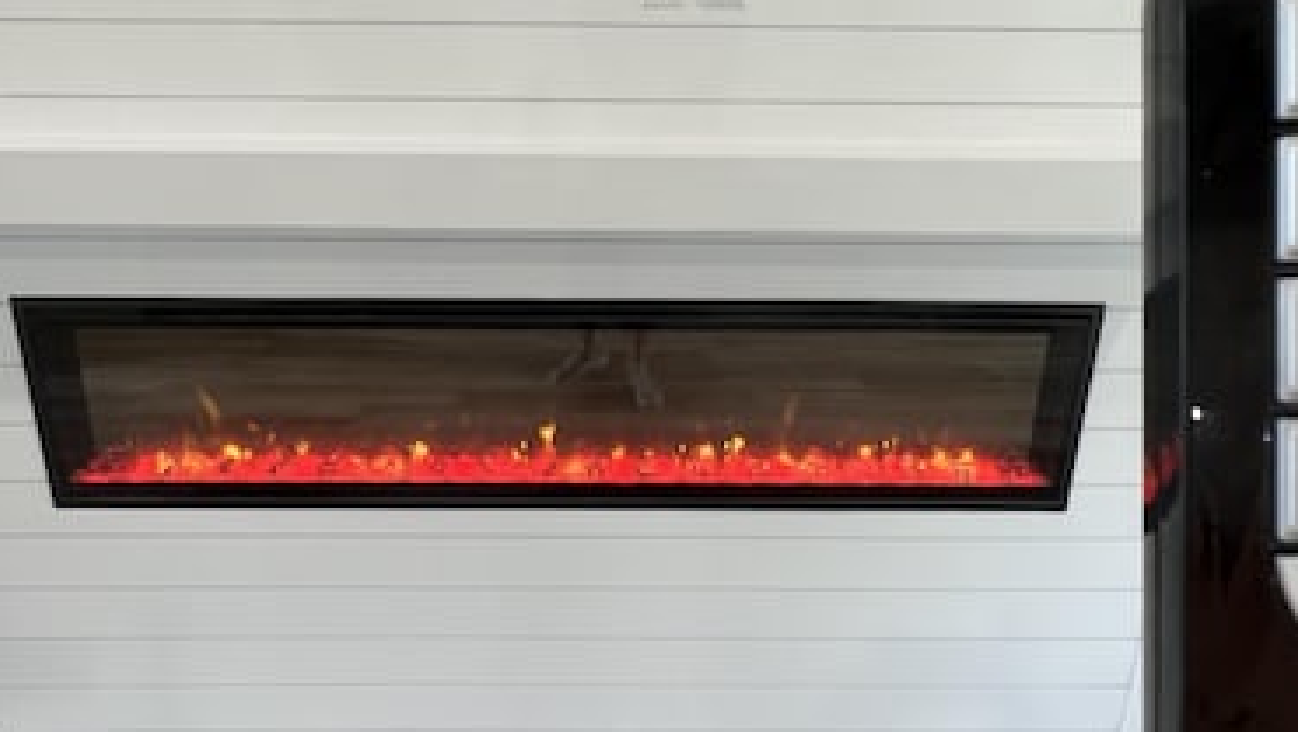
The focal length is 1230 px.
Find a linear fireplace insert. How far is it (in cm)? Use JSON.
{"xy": [561, 404], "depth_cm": 205.5}
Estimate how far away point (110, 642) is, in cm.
220.3
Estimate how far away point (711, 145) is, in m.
1.795
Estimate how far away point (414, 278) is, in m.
1.913
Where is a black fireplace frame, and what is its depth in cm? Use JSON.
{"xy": [988, 316], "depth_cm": 193.4}
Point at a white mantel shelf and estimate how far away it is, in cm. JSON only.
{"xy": [505, 194], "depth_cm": 176.3}
